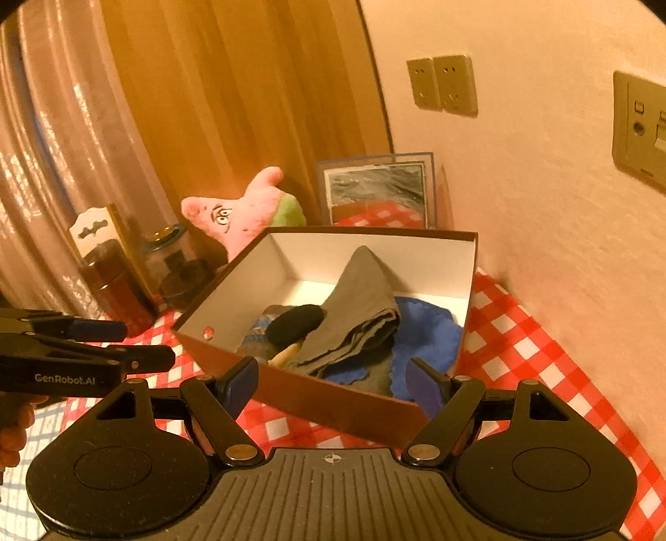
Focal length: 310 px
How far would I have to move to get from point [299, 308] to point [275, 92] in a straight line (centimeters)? about 42.2 cm
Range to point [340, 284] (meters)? about 0.446 m
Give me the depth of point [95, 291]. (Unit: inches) about 19.7 in
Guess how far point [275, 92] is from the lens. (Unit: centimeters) about 51.4 cm
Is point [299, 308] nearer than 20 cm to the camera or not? no
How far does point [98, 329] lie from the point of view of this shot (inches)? about 7.9 in
